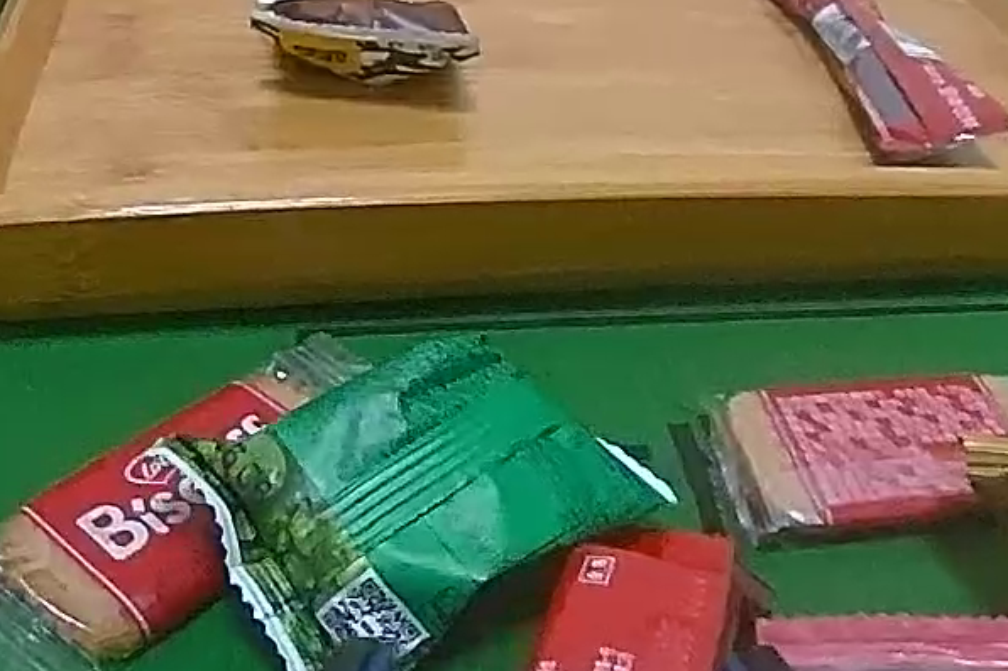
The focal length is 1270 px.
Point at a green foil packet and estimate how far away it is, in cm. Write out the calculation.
Position in the image: (408, 504)
Edge pixels: (276, 579), (563, 407)
Apparent size = sqrt((563 - 276)^2 + (579 - 407)^2) = 335 px
Physical size: about 4.9 cm
Distance = focal length * physical size / apparent size = 1270 * 4.9 / 335 = 18.6 cm
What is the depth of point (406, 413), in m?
0.18
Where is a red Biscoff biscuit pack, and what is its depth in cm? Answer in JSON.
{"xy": [87, 555], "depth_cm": 18.0}
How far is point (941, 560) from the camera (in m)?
0.21
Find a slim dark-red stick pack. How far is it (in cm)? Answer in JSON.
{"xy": [882, 73], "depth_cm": 31.5}
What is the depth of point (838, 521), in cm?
20.6
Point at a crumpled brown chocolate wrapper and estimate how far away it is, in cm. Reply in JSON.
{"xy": [366, 43], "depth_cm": 28.8}
